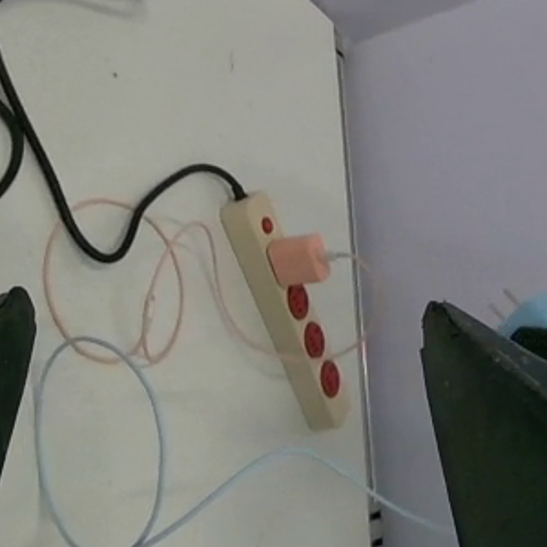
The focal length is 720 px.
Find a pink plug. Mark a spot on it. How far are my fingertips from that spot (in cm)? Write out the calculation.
Where the fingertips would meet: at (226, 313), depth ≈ 14.9 cm
Pink plug: at (299, 259), depth ≈ 63.2 cm
Ahead = object depth - fingertip depth = 63.2 - 14.9 = 48.3 cm
Right of the fingertips ≈ 4.6 cm
Down from the fingertips ≈ 1.0 cm
Straight-line distance = sqrt(ahead^2 + right^2 + down^2) = sqrt(48.3^2 + 4.6^2 + 1.0^2) = 48.5 cm
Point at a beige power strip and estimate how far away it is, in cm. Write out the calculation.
Pixel: (296, 329)
Edges: (265, 322), (309, 304)
Span in the image = sqrt((309 - 265)^2 + (322 - 304)^2) = 48 px
Physical span ≈ 4.6 cm
Distance = focal length * physical span / span in the image = 720 * 4.6 / 48 = 69.0 cm
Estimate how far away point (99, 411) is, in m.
0.48
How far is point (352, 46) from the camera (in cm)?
102.4
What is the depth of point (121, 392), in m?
0.50
